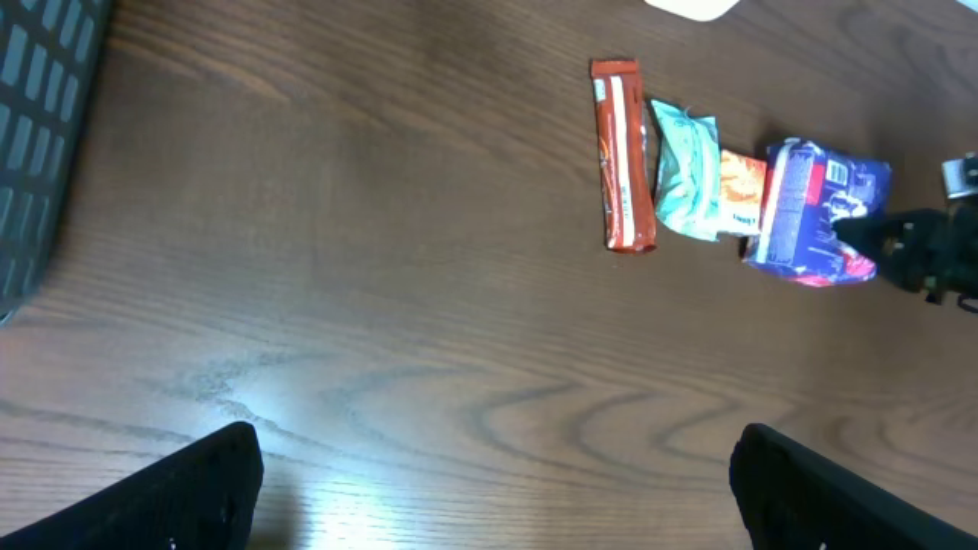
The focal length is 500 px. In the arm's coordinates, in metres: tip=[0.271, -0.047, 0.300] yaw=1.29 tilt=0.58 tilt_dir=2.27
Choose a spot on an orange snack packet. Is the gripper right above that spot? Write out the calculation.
Orange snack packet: at (630, 214)
Going straight down, the gripper lands at: (354, 324)
Error right in the picture ≈ 0.237 m
Error up in the picture ≈ 0.096 m
Picture right, in the arm's axes = (cos(yaw), sin(yaw)) = (cos(1.29), sin(1.29)) = (0.277, 0.961)
Picture up, in the arm's axes = (-sin(yaw), cos(yaw)) = (-0.961, 0.277)
Move = error right × picture right + error up × picture up = 0.237 × (0.277, 0.961) + 0.096 × (-0.961, 0.277) = (-0.027, 0.254) m
New position = tip + move = (0.271, -0.047) + (-0.027, 0.254) = (0.244, 0.207) m
Length of the move = √((-0.027)² + 0.254²) = 0.255 m
Lined up (within 0.02 m)? 0.255 ≥ 0.02, so no
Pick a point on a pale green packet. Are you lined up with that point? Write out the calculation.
Pale green packet: at (688, 190)
Going straight down, the gripper lands at: (354, 324)
Error right in the picture ≈ 0.290 m
Error up in the picture ≈ 0.120 m
Picture right, in the arm's axes = (cos(yaw), sin(yaw)) = (cos(1.29), sin(1.29)) = (0.277, 0.961)
Picture up, in the arm's axes = (-sin(yaw), cos(yaw)) = (-0.961, 0.277)
Move = error right × picture right + error up × picture up = 0.290 × (0.277, 0.961) + 0.120 × (-0.961, 0.277) = (-0.035, 0.312) m
New position = tip + move = (0.271, -0.047) + (-0.035, 0.312) = (0.236, 0.265) m
Length of the move = √((-0.035)² + 0.312²) = 0.314 m
Lined up (within 0.02 m)? 0.314 ≥ 0.02, so no
